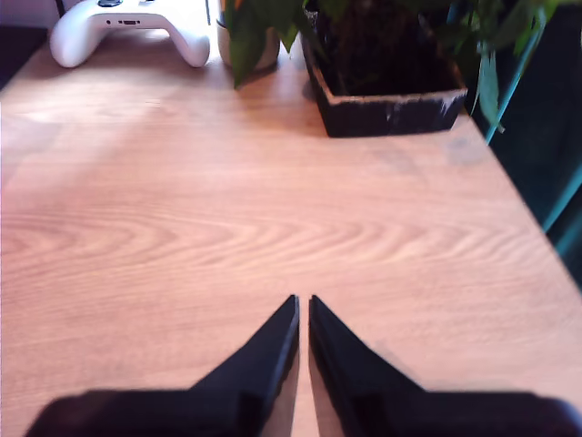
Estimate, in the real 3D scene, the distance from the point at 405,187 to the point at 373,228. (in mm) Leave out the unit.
54
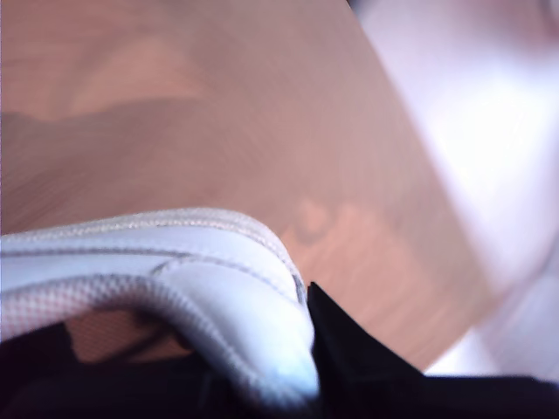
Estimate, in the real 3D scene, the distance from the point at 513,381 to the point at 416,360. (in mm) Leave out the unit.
222
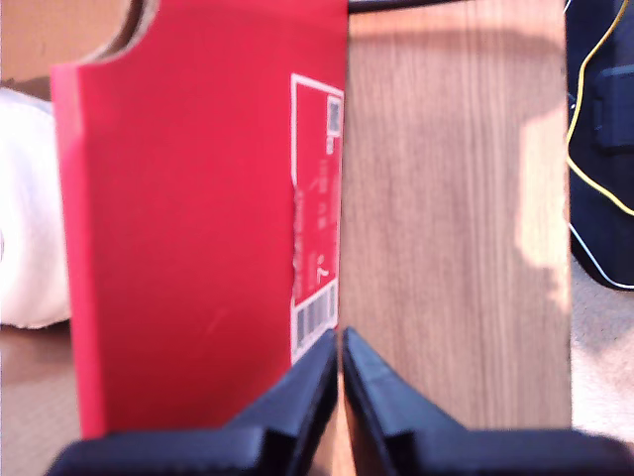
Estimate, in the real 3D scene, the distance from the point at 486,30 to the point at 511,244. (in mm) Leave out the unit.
73
